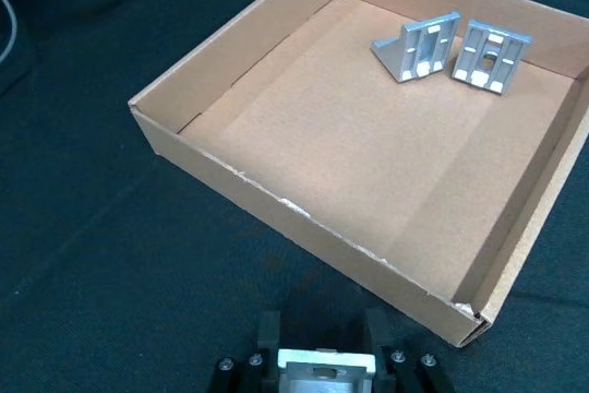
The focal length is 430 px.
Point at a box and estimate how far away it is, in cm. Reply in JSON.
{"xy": [269, 204], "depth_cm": 20.4}
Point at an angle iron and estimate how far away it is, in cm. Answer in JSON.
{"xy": [324, 381], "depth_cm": 15.8}
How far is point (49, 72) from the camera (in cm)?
30.8
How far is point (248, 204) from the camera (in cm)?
22.5
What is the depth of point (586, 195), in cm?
22.9
